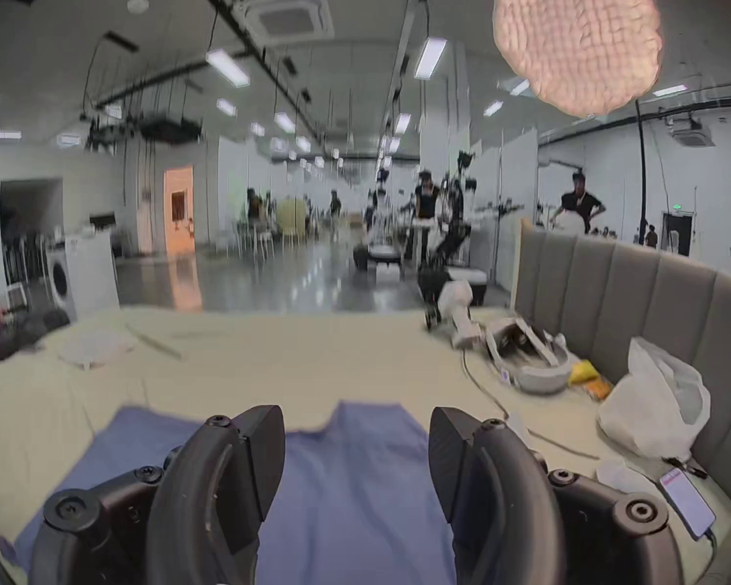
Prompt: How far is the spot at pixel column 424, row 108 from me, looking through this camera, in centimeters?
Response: 508.3 cm

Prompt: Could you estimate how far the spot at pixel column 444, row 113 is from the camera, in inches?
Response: 199.7 in

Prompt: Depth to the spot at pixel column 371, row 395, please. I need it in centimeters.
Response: 57.4 cm

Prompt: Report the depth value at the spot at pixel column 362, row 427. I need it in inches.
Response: 17.2 in

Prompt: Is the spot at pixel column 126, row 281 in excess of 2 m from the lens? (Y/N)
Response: Y

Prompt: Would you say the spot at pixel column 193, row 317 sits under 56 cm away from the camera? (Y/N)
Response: N

